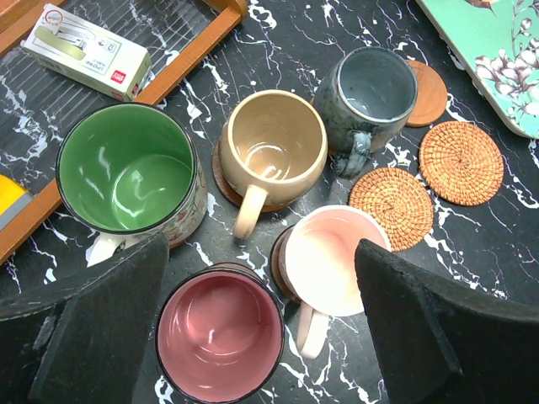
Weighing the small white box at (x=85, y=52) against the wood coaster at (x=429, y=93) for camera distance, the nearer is the small white box.
